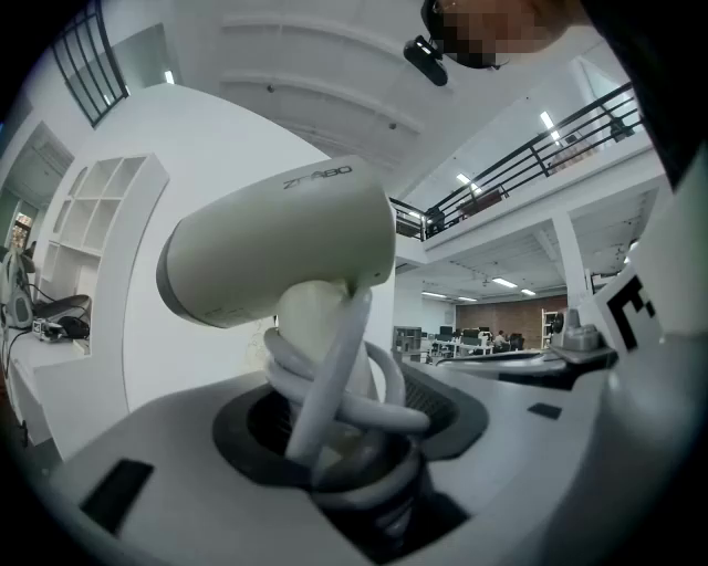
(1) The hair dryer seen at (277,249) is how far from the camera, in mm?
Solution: Around 75 millimeters.
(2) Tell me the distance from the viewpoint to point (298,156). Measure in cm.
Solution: Looks like 54.0 centimeters.
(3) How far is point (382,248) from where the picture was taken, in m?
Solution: 0.081 meters or so.
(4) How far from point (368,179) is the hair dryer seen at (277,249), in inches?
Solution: Around 2.2 inches, point to point.
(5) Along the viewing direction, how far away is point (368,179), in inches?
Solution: That's 2.9 inches.
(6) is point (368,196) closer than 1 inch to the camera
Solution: No.
